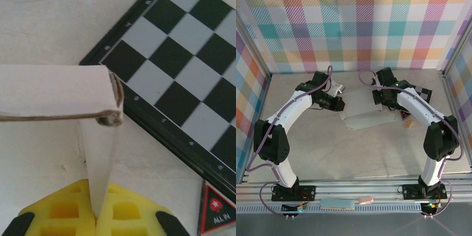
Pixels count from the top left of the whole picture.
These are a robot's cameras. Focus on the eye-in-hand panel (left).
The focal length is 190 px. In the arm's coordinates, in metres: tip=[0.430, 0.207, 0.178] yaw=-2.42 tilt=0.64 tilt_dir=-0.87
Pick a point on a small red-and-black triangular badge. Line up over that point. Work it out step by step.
Small red-and-black triangular badge: pixel (221, 212)
Spot straight below the gripper: (91, 167)
Offset right in the image ~ 0.159 m
Offset up in the image ~ -0.056 m
Image right, in the arm's axes = (cos(yaw), sin(yaw)) = (cos(-2.42), sin(-2.42)) = (-0.751, -0.661)
Image up, in the arm's axes = (-sin(yaw), cos(yaw)) = (0.661, -0.751)
Move = offset right * image right + offset up * image up = 0.159 * (-0.751, -0.661) + (-0.056) * (0.661, -0.751) = (-0.156, -0.063) m
Goal = tip + move = (0.430, 0.207) + (-0.156, -0.063) = (0.274, 0.144) m
Distance to move = sqrt((-0.156)**2 + (-0.063)**2) = 0.168 m
Lined up to begin with (within 0.02 m)? 0.168 >= 0.02, so no
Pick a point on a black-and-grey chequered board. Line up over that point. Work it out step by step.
Black-and-grey chequered board: pixel (191, 73)
Spot straight below the gripper: (91, 167)
Offset right in the image ~ 0.118 m
Offset up in the image ~ 0.108 m
Image right, in the arm's axes = (cos(yaw), sin(yaw)) = (cos(-2.42), sin(-2.42)) = (-0.751, -0.661)
Image up, in the arm's axes = (-sin(yaw), cos(yaw)) = (0.661, -0.751)
Move = offset right * image right + offset up * image up = 0.118 * (-0.751, -0.661) + 0.108 * (0.661, -0.751) = (-0.017, -0.159) m
Goal = tip + move = (0.430, 0.207) + (-0.017, -0.159) = (0.413, 0.048) m
Distance to move = sqrt((-0.017)**2 + (-0.159)**2) = 0.160 m
Lined up to begin with (within 0.02 m)? 0.160 >= 0.02, so no
